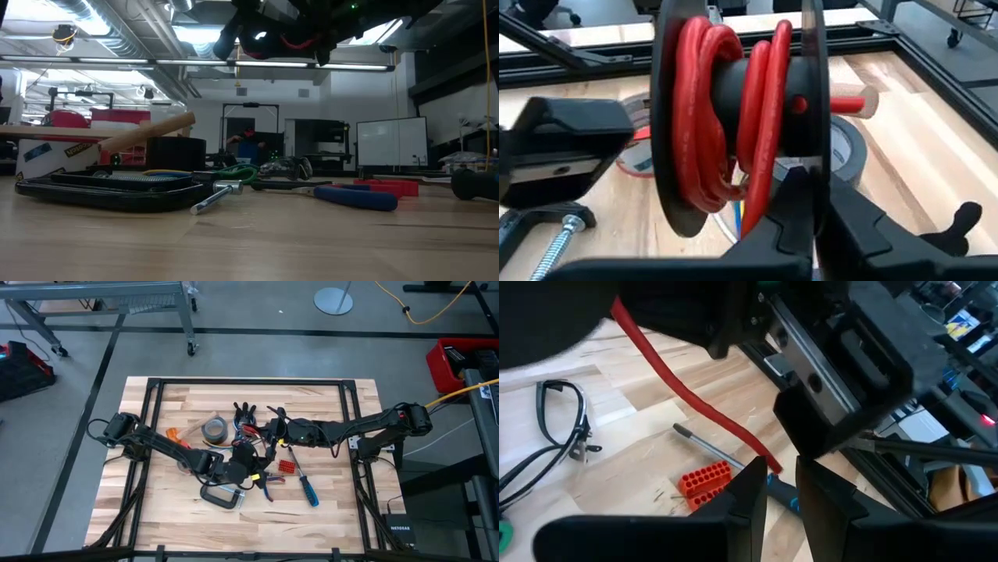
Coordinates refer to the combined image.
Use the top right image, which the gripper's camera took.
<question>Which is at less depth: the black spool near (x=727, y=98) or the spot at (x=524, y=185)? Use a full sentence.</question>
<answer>The nearer to the camera, of the black spool near (x=727, y=98) and the spot at (x=524, y=185), is the black spool near (x=727, y=98).</answer>
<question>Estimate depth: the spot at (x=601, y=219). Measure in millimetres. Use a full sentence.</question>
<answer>The spot at (x=601, y=219) sits 359mm from the camera.</answer>
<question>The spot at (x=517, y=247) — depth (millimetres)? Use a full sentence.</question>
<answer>The distance between the lens and the spot at (x=517, y=247) is 338mm.</answer>
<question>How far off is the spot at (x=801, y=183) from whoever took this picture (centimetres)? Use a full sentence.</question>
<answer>From where the picture was taken, the spot at (x=801, y=183) is about 9.3cm away.</answer>
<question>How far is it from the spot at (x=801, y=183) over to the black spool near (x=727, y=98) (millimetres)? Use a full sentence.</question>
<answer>The distance of the spot at (x=801, y=183) from the black spool near (x=727, y=98) is about 34mm.</answer>
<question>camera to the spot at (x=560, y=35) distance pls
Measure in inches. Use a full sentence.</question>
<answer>Looking through the camera, the spot at (x=560, y=35) is about 25.3in away.</answer>
